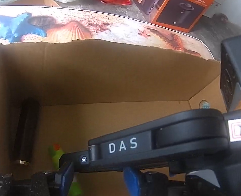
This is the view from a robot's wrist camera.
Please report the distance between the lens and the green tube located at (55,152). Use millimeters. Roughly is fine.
204 mm.
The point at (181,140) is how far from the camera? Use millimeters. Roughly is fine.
73 mm.
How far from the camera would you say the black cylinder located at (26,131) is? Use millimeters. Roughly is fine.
191 mm.
